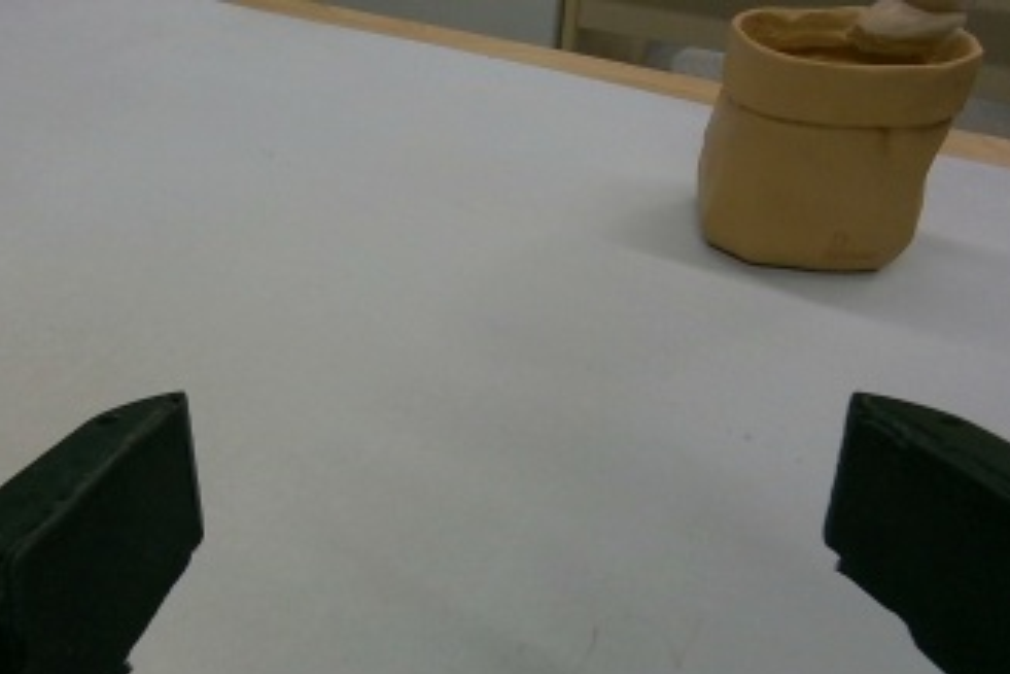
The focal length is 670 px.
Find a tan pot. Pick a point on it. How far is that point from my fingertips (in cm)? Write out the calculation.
Where the fingertips would meet: at (502, 421), depth ~ 11.2 cm
Tan pot: at (829, 122), depth ~ 21.2 cm
Forward = object depth - fingertip depth = 21.2 - 11.2 = 10.0 cm
Right of the fingertips ~ 11.3 cm
Down from the fingertips ~ -8.8 cm
Straight-line distance = sqrt(forward**2 + right**2 + down**2) = sqrt(10.0**2 + 11.3**2 + (-8.8)**2) = 17.5 cm
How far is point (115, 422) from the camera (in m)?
0.081
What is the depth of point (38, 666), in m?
0.060
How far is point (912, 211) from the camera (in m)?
0.234
